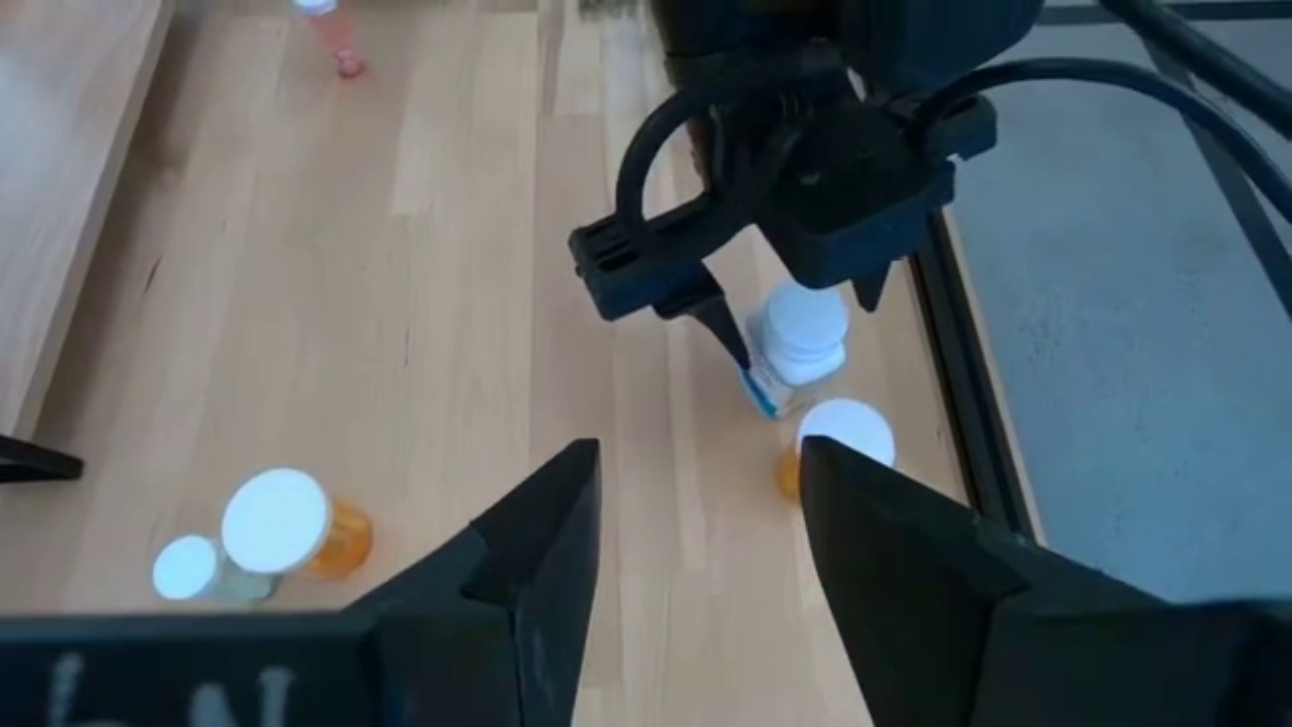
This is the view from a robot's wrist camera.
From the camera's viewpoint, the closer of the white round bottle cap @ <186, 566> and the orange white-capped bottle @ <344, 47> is the white round bottle cap.
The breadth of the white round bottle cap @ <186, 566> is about 1in.
